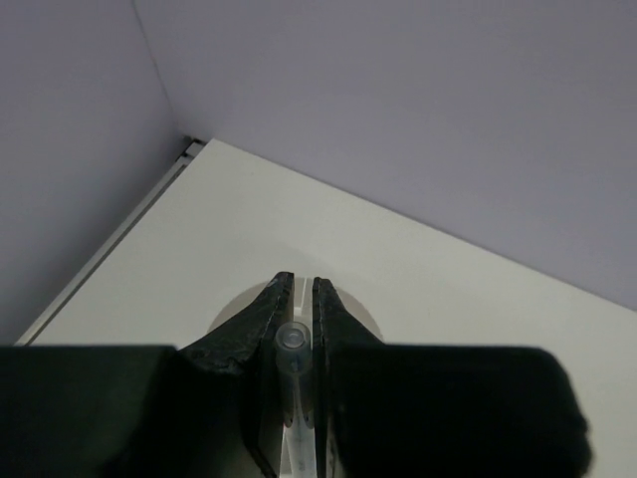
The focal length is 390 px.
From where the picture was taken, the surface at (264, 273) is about 44 cm away.
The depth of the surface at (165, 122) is 53 cm.
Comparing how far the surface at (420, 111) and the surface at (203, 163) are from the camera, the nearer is the surface at (420, 111).
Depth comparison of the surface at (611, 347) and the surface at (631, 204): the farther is the surface at (611, 347).
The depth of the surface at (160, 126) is 52 cm.
